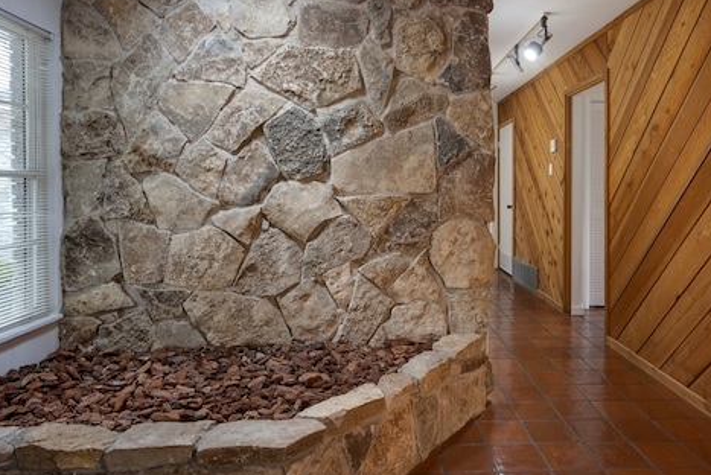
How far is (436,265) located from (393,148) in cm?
66

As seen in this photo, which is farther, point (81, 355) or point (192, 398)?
point (81, 355)

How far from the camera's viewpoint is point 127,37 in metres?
2.53

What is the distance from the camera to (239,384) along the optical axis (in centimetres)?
217

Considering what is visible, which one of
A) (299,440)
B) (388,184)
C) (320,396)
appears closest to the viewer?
(299,440)

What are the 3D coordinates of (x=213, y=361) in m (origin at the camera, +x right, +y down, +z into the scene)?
(-0.69, 0.61, 2.45)

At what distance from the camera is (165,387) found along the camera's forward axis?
85.5 inches

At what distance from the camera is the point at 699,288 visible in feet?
8.16

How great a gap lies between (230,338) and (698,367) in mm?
2515

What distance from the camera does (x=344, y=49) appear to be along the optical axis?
8.10 feet

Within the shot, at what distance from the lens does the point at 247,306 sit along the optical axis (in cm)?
258

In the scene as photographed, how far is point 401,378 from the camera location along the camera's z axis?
2.06 m

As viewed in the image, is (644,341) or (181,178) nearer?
(181,178)

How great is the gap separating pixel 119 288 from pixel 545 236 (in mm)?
3866

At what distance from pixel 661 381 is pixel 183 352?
2782 mm

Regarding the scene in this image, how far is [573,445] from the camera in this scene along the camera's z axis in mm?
2275

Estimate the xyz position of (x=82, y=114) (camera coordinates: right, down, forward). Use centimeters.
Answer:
(-141, -64, 255)

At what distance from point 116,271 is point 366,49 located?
1756 mm

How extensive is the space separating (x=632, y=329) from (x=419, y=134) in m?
2.07

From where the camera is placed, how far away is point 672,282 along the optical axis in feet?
8.92

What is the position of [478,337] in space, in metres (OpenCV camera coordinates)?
(0.66, 0.52, 2.53)

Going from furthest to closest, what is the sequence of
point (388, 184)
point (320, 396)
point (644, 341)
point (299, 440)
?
point (644, 341) → point (388, 184) → point (320, 396) → point (299, 440)

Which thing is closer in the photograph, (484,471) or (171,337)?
(484,471)
